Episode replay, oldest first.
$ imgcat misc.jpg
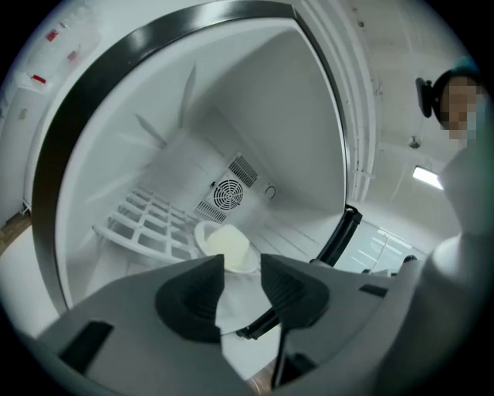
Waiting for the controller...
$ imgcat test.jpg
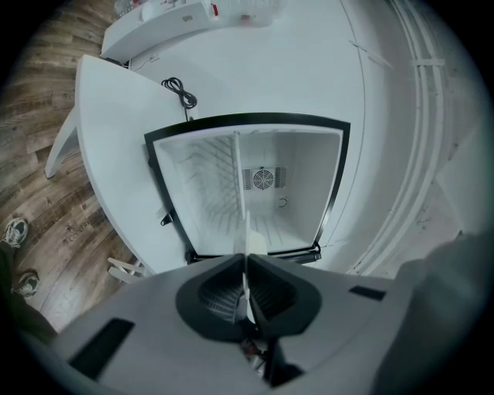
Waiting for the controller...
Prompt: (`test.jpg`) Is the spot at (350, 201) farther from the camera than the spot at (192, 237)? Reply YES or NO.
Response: YES

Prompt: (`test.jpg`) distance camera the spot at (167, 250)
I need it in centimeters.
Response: 27.7 centimeters

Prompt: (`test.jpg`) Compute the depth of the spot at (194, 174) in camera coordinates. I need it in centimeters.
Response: 38.8 centimeters

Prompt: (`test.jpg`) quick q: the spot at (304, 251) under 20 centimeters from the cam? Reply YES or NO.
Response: NO

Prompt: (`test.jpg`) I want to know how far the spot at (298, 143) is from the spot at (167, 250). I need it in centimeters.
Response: 54.9 centimeters

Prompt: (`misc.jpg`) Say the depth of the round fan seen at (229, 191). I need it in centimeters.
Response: 28.6 centimeters

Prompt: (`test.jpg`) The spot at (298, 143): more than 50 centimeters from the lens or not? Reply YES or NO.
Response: NO

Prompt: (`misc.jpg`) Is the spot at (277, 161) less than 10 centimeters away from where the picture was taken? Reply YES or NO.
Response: NO

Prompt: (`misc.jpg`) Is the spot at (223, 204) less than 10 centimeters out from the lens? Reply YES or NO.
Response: NO

